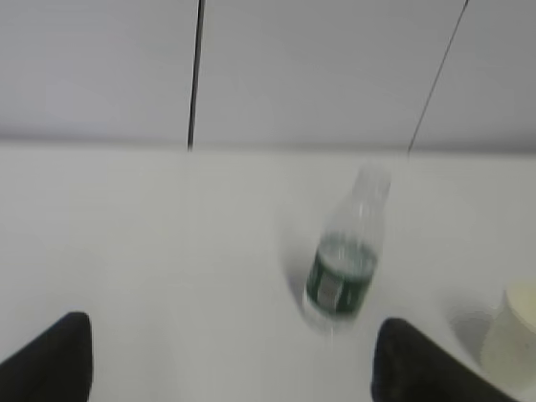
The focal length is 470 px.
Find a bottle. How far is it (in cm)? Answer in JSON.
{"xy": [345, 258], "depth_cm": 42.3}
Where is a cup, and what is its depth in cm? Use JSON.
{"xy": [516, 334], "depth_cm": 40.4}
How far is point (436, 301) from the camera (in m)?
0.527
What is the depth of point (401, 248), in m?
0.596
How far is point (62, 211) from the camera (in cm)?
58.8
